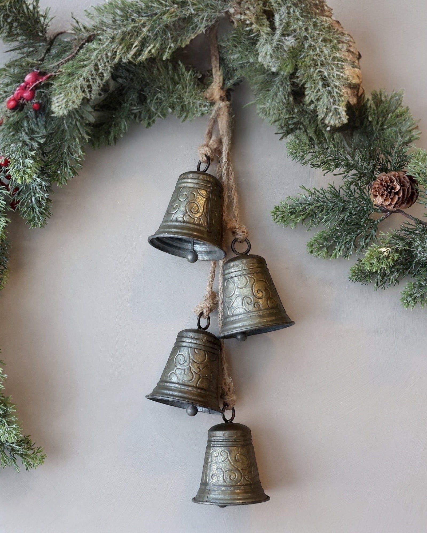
Of the two, the jute twine seen at (229,198) and the bell rim seen at (230,503), which one is farther back? the jute twine
what is distance between the cluster of four bells seen at (202,347) and the hanging bell seen at (193,218)
Measure in metres. roughly 0.129 metres
Find the real distance, not the image one, between the pine cone seen at (394,190) and the jute twine seen at (229,198). Measure in metres. roughly 0.180 metres
